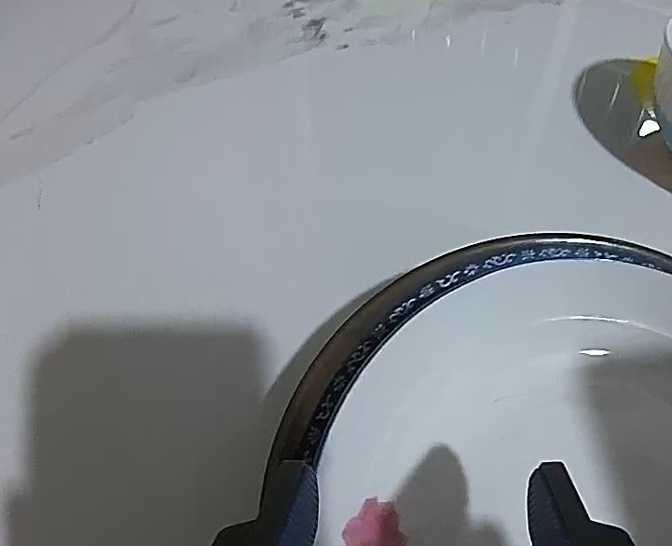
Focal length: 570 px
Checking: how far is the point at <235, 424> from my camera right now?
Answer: About 18.8 cm.
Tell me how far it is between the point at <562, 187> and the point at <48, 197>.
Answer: Roughly 24.5 cm in a straight line.
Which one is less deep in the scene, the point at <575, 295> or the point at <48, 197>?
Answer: The point at <575, 295> is the nearer one.
